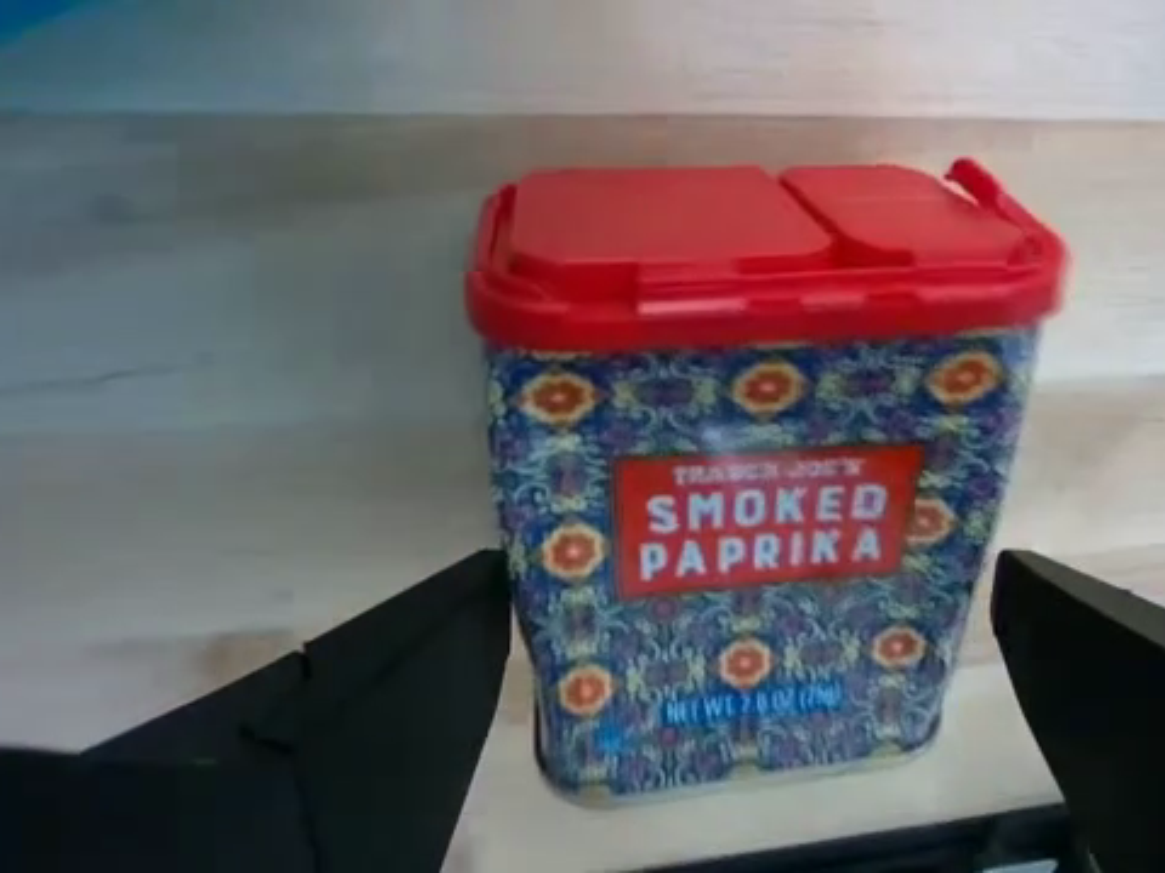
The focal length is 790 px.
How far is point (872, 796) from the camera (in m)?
0.209
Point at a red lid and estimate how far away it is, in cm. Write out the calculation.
Location: (700, 255)
Edge pixels: (473, 263), (1062, 249)
Span in the image = √((1062 - 473)² + (263 - 249)²) = 589 px
Real span ≈ 6.3 cm
Distance from the camera = focal length · real span / span in the image = 790 · 6.3 / 589 = 8.4 cm
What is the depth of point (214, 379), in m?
0.119
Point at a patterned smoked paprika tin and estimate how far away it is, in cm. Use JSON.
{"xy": [760, 328], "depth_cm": 7.9}
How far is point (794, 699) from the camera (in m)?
0.113
